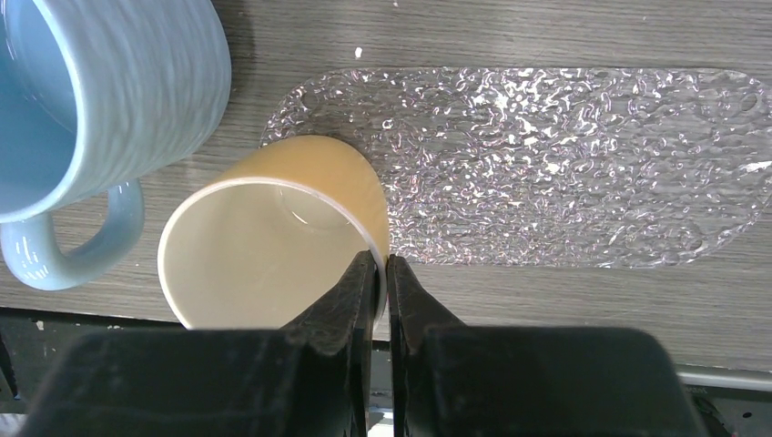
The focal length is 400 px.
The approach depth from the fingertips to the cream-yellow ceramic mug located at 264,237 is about 0.029 m.
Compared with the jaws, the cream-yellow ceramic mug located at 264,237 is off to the left.
